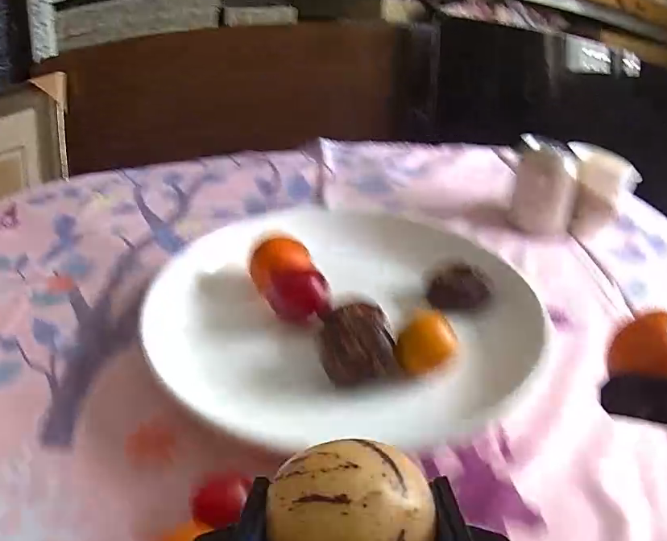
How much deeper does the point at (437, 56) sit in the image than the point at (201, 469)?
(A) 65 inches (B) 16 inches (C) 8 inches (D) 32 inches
D
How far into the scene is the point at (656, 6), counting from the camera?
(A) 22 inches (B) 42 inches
B
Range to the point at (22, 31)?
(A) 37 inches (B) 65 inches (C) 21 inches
A
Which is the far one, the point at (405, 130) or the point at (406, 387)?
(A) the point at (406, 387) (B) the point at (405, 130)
B
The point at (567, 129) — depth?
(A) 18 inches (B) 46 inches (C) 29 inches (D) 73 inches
B
